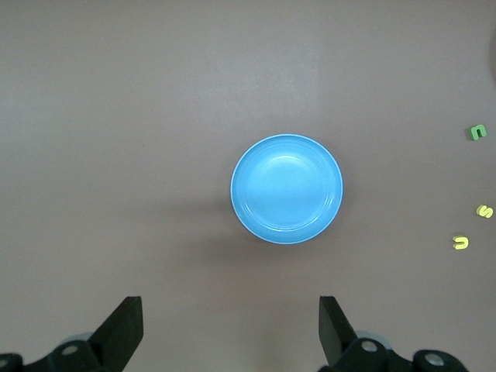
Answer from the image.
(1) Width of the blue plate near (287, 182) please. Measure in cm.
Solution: 19.5 cm
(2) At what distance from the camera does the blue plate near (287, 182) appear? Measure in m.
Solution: The depth is 0.544 m.
